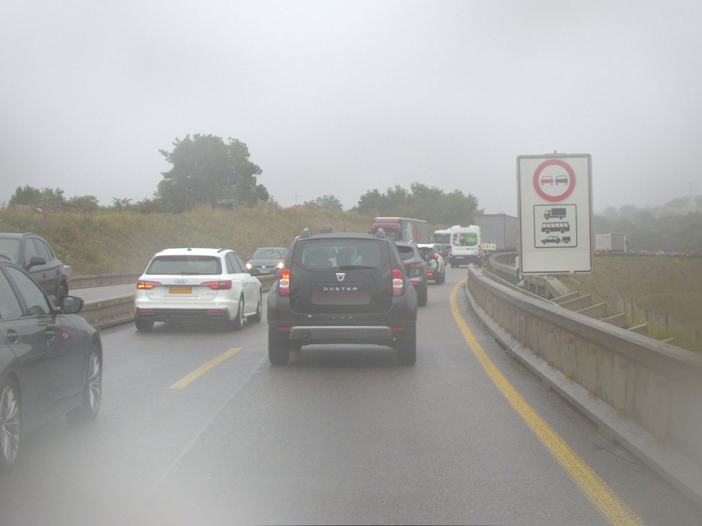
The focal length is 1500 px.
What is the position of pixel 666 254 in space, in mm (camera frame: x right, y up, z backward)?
(5242, 147, -24891)

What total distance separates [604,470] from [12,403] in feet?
58.9

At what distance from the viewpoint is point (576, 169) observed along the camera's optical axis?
2518 centimetres

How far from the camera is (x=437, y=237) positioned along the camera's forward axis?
2547 cm

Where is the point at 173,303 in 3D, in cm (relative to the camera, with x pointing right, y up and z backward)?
(-288, -65, -2447)

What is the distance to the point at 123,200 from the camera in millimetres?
24359

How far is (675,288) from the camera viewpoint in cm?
2485

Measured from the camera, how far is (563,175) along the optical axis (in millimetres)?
25172

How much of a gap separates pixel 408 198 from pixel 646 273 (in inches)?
164

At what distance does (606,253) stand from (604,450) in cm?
325

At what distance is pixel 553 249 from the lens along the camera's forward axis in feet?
82.6

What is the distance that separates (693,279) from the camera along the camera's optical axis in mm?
24856

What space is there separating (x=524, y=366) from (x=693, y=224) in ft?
12.0

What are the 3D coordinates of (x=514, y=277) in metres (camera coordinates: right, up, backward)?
(2.76, -0.24, -25.30)

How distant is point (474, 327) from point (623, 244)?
283 cm

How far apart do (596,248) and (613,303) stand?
96 cm

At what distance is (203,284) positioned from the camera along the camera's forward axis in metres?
24.5

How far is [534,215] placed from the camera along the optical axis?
25202 mm
